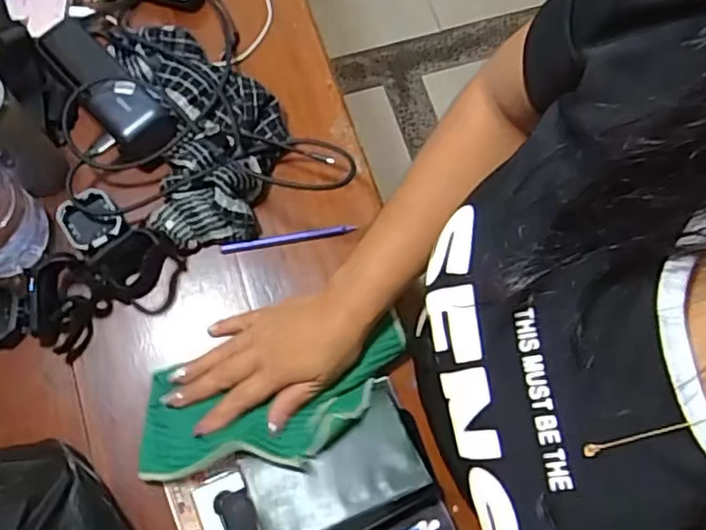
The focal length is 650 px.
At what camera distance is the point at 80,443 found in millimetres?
553

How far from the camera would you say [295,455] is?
0.523 metres

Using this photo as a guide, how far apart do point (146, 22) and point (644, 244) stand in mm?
629

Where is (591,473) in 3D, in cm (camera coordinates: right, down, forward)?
(9.5, 8.3, 26.1)

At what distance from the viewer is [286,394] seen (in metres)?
0.555

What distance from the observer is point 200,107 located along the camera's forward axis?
0.612 meters

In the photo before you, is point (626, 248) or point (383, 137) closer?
point (626, 248)

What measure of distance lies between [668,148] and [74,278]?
51.8 centimetres

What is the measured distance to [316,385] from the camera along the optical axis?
548mm

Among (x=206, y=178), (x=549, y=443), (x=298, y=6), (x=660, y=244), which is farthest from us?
(x=298, y=6)

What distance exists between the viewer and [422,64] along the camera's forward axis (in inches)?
65.66

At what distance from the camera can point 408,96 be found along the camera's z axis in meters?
1.647

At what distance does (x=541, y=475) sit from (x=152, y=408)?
38.6 centimetres

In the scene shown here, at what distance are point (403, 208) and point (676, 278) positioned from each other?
29.3 centimetres

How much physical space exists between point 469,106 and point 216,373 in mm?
303

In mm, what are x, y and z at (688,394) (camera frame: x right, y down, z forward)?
(120, 46, 234)

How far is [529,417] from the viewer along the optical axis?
282 mm

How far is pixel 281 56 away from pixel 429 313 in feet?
1.471

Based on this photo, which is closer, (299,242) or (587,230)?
(587,230)

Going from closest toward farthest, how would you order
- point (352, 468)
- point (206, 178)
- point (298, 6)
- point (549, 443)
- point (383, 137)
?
1. point (549, 443)
2. point (352, 468)
3. point (206, 178)
4. point (298, 6)
5. point (383, 137)

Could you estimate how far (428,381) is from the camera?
0.498 m

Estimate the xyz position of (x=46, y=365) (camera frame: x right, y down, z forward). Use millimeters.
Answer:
(-274, 90, 575)

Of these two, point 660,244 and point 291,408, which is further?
point 291,408
